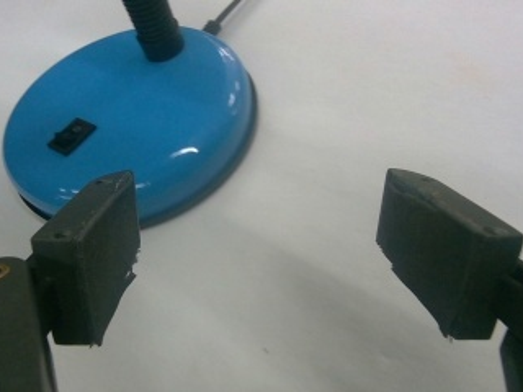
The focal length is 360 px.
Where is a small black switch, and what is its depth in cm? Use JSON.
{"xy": [75, 133], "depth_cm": 17.5}
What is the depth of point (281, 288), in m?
0.141
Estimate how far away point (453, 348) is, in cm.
11.9
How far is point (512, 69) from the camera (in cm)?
18.3
